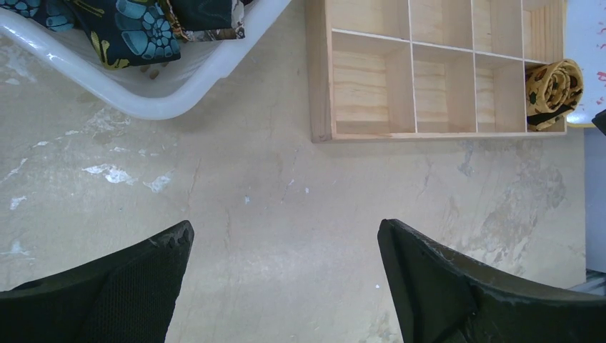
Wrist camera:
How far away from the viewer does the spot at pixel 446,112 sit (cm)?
44.6 centimetres

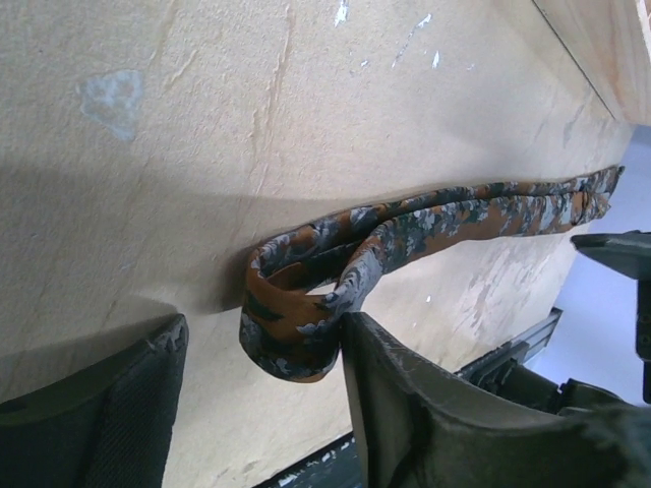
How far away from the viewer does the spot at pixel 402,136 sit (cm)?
20.7 centimetres

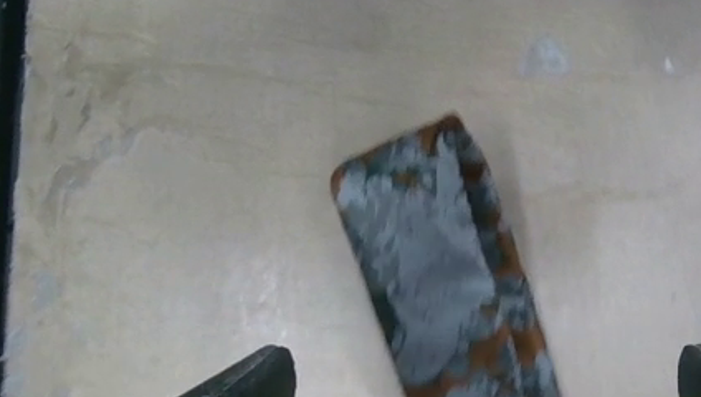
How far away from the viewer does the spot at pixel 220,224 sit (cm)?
24.4 centimetres

